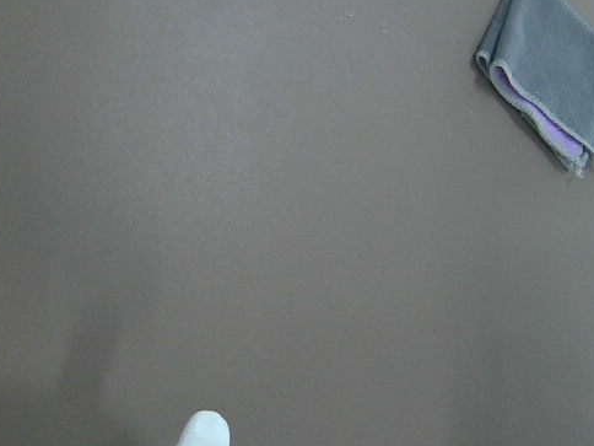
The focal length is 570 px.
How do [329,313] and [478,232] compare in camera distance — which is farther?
[478,232]

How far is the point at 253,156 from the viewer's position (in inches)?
11.75

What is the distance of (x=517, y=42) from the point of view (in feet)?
1.357

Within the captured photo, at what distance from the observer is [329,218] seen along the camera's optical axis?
1.030 ft

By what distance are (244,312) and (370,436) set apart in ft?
0.308

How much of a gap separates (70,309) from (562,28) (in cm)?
41.8

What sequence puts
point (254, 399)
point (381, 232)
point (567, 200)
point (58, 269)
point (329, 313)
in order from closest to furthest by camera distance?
point (58, 269) < point (254, 399) < point (329, 313) < point (381, 232) < point (567, 200)

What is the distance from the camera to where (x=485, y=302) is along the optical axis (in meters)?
0.359

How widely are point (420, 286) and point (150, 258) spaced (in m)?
0.160

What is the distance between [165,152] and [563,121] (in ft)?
1.010

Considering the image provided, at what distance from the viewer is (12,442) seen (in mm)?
213

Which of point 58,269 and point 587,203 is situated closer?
point 58,269

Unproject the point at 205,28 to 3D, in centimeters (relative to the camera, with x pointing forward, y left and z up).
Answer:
(30.2, 4.8, 10.2)

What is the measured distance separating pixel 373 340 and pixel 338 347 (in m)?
0.023

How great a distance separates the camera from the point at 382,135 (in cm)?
34.8

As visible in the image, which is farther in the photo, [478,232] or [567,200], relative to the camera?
[567,200]

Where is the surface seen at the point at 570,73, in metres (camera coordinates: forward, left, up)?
(0.449, -0.210, 0.115)

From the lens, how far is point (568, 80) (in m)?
0.446

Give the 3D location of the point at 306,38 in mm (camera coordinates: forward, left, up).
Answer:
(335, -5, 107)

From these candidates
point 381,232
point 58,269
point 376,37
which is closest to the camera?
point 58,269

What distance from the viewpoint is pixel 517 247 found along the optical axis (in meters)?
0.386

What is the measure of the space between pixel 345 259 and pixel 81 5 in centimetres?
18.3

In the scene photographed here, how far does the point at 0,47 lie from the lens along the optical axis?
246 millimetres
